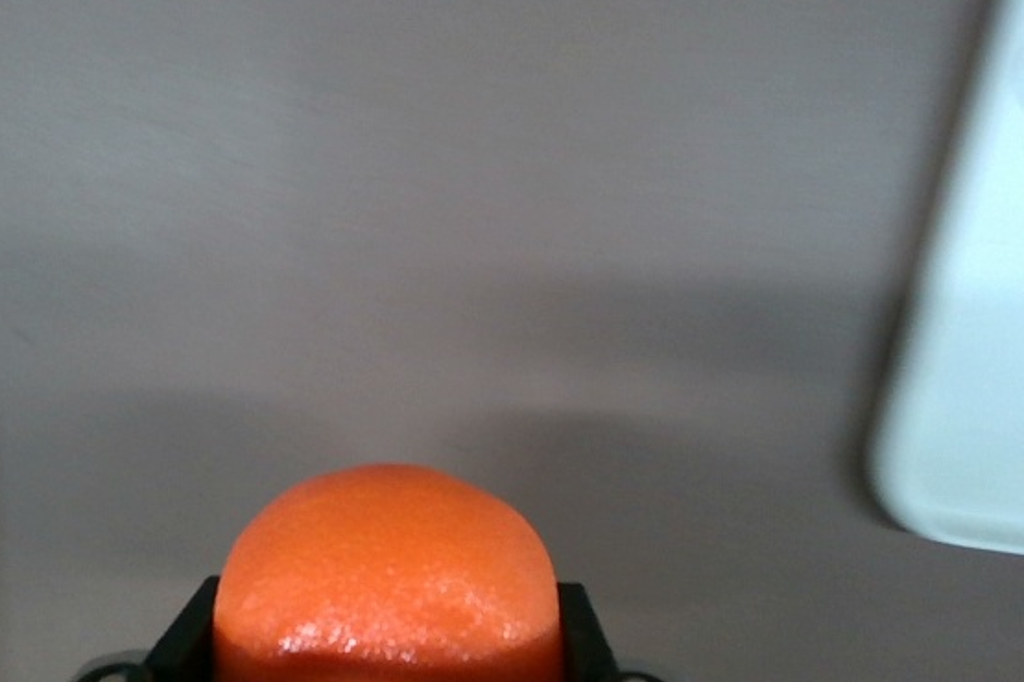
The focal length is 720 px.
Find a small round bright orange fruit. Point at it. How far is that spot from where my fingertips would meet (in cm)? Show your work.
Where the fingertips would meet: at (394, 635), depth ≈ 16.4 cm
Small round bright orange fruit: at (390, 666), depth ≈ 12.2 cm
Ahead = object depth - fingertip depth = 12.2 - 16.4 = -4.2 cm
Right of the fingertips ≈ 0.2 cm
Down from the fingertips ≈ -1.1 cm
Total distance = sqrt(ahead^2 + right^2 + down^2) = sqrt((-4.2)^2 + 0.2^2 + (-1.1)^2) = 4.3 cm
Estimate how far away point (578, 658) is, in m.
0.12
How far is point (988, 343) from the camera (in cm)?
25.9
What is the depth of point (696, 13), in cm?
24.1
